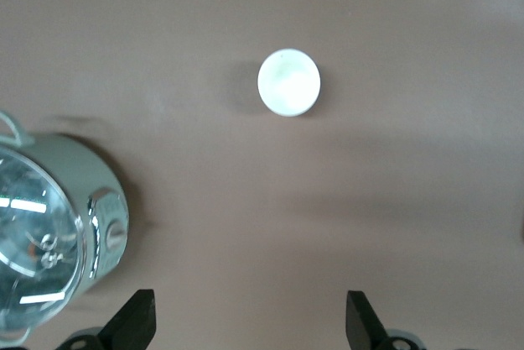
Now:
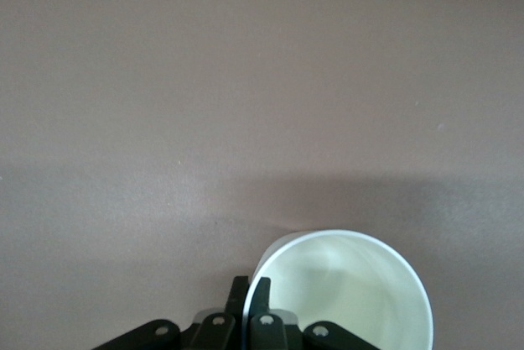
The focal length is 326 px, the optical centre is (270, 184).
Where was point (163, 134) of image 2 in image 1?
[218, 15]
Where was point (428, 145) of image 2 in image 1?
[342, 24]
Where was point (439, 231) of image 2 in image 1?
[344, 65]
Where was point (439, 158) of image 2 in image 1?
[347, 30]
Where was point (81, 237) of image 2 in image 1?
[181, 64]
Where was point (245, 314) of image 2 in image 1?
moved
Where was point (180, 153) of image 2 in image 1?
[226, 24]
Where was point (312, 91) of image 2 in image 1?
out of view
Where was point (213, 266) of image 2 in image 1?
[241, 79]
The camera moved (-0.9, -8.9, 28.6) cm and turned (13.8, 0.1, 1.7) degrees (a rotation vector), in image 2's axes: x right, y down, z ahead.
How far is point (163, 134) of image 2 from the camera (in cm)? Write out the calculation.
Match in image 1: (218, 15)
Lens distortion: small
Without the rotation = (218, 15) rotated by (-13.8, -0.1, -1.7) degrees = (218, 107)
Parallax in x = 218 − 163 = 55 px
Pixels from centre = 218 − 270 = -52 px
Depth = (focal length × move right − pixels from centre × move ahead) / parallax = (326 × (-0.9) − (-52) × 28.6) / 55 = (-293.4 − (-1487.2)) / 55 = 1193.8 / 55 = 21.7 cm
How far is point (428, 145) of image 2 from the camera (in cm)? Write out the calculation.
Match in image 1: (342, 24)
Lens distortion: small
Without the rotation = (342, 24) rotated by (-13.8, -0.1, -1.7) degrees = (332, 111)
Parallax in x = 332 − 428 = -96 px
Pixels from centre = 332 − 270 = 62 px
Depth = (focal length × move right − pixels from centre × move ahead) / parallax = (326 × (-0.9) − 62 × 28.6) / (-96) = (-293.4 − 1773.2) / (-96) = -2066.6 / (-96) = 21.5 cm
